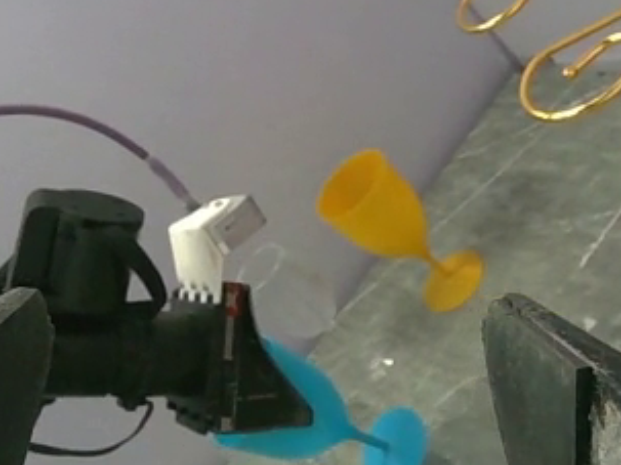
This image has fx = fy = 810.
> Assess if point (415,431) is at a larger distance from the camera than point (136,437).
no
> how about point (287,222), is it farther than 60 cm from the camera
yes
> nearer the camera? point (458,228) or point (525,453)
point (525,453)
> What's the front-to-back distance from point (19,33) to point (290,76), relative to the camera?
approximately 13.4 cm
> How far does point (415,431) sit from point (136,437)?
approximately 35.6 cm
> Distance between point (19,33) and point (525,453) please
approximately 74.9 cm
